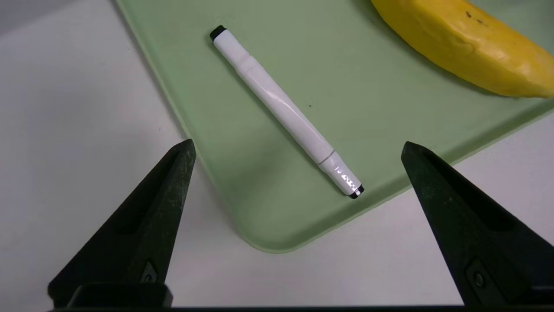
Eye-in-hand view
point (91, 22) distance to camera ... 7.7in
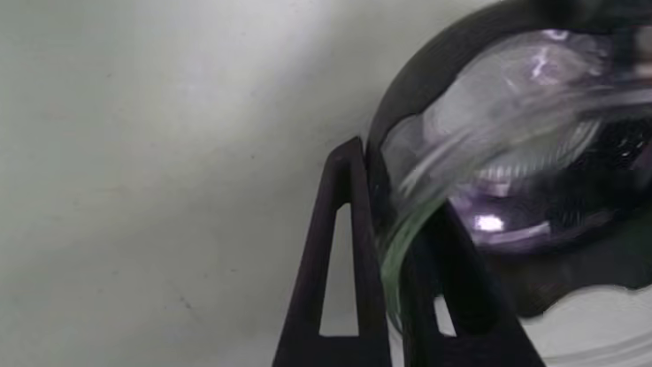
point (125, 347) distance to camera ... 6.2in
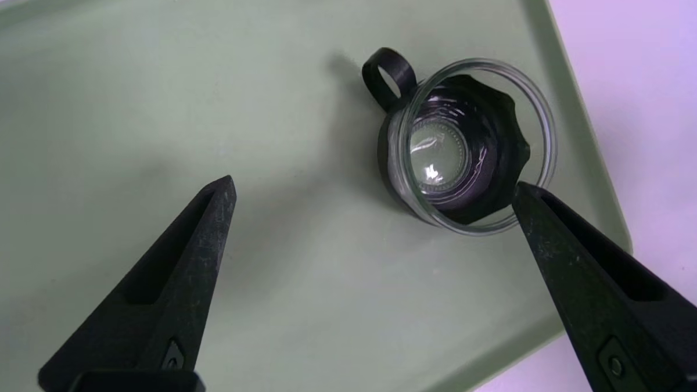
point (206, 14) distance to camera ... 7.2in
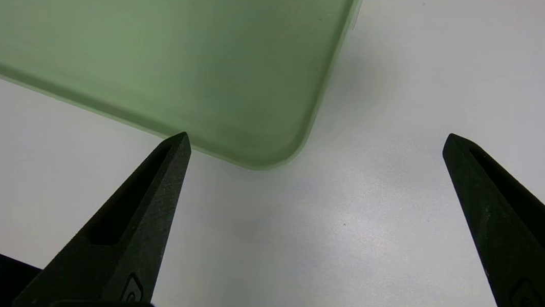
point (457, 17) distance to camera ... 8.4in
